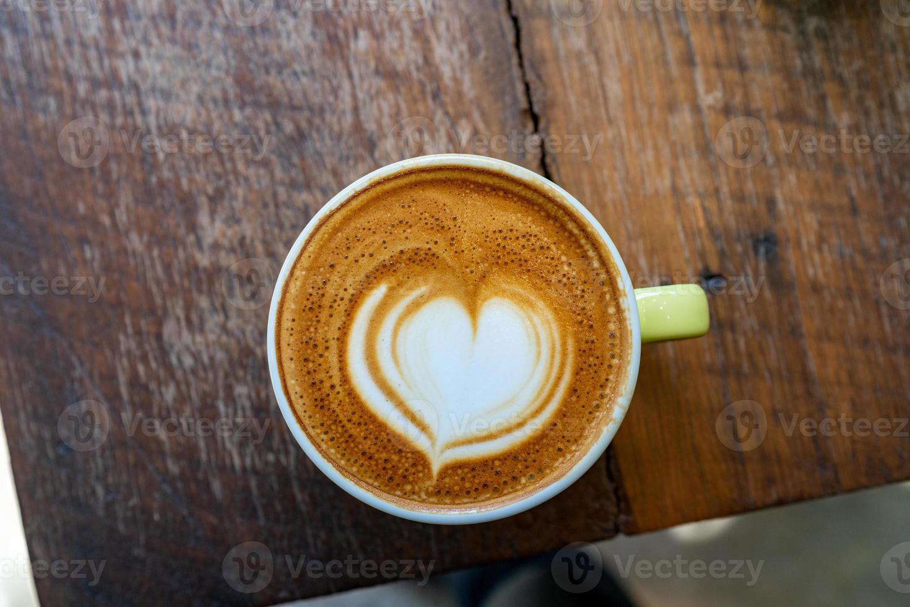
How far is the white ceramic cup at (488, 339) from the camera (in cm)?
25.7
